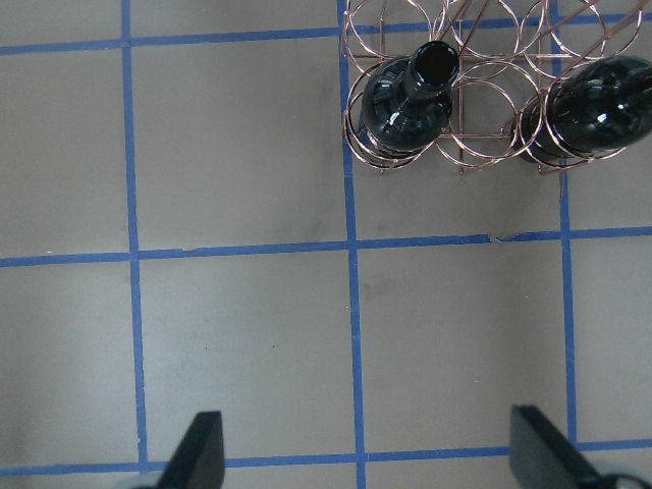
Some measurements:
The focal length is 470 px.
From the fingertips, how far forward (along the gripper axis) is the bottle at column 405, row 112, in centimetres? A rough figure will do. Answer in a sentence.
For the fingertips to be even with the bottle at column 405, row 112, the arm must advance 19 cm.
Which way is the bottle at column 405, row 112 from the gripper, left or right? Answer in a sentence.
The bottle at column 405, row 112 lies to the gripper's right.
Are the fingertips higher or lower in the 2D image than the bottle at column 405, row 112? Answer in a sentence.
The fingertips are lower in the 2D image.
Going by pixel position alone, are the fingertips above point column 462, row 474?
Yes.
